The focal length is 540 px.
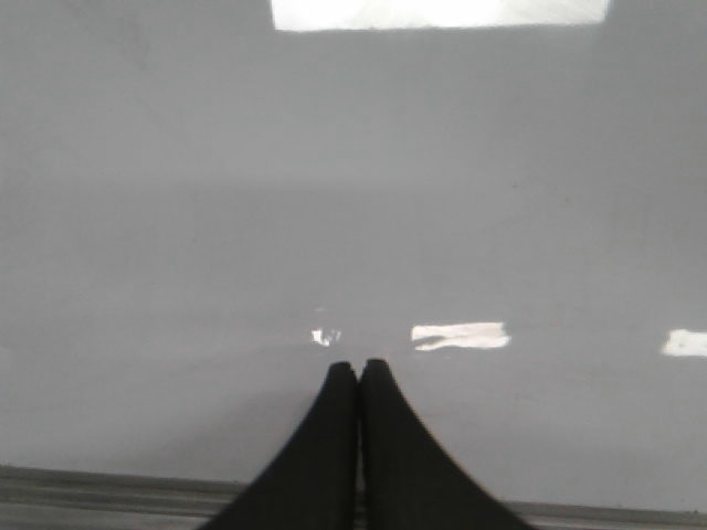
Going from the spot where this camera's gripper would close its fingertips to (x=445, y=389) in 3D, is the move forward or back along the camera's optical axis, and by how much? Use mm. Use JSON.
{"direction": "forward", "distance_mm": 31}

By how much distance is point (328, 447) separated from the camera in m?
0.080

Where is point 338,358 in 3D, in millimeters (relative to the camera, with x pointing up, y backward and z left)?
(-29, -150, 5)

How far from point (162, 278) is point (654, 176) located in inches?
5.46

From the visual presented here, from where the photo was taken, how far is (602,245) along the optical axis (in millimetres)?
149

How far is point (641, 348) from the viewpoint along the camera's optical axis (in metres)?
0.147

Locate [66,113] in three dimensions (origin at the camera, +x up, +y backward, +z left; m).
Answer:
(0.040, -0.155, 0.083)

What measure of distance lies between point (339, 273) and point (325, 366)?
0.085 ft

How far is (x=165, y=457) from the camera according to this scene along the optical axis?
0.147m

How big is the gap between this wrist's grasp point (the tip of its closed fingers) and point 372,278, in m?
0.041

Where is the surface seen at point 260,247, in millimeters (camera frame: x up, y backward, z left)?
(2, -152, 27)

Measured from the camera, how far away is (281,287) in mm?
151

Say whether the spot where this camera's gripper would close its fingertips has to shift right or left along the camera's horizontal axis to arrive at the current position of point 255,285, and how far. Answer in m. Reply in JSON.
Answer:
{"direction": "left", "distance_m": 0.029}

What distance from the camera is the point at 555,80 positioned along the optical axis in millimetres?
151

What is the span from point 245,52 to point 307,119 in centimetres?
2.6

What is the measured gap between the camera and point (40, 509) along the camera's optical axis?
146 mm

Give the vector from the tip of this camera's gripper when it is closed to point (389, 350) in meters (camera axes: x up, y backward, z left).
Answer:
(0.005, -0.032, -0.008)

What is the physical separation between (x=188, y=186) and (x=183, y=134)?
0.049 feet

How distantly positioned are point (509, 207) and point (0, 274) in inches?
5.66

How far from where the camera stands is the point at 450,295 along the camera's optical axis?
0.490 feet

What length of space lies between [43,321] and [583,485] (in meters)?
0.154

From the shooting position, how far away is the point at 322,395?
96 mm
